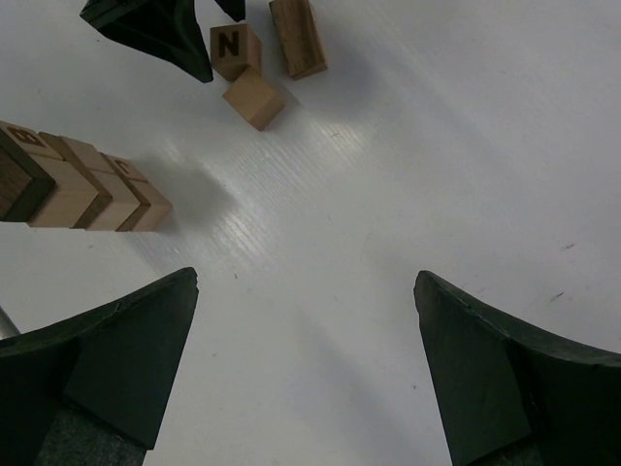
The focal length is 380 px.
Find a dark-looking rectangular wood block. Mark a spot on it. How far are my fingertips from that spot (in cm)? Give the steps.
Where the fingertips would meet: pixel (304, 278), depth ≈ 14.9 cm
Dark-looking rectangular wood block: pixel (294, 21), depth ≈ 28.7 cm
Forward = object depth - fingertip depth = 28.7 - 14.9 = 13.8 cm
Right of the fingertips ≈ -1.3 cm
Down from the fingertips ≈ -17.6 cm
Total distance = sqrt(forward^2 + right^2 + down^2) = sqrt(13.8^2 + (-1.3)^2 + (-17.6)^2) = 22.4 cm
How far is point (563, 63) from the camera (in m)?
0.270
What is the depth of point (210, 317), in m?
0.316
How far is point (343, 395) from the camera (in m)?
0.298
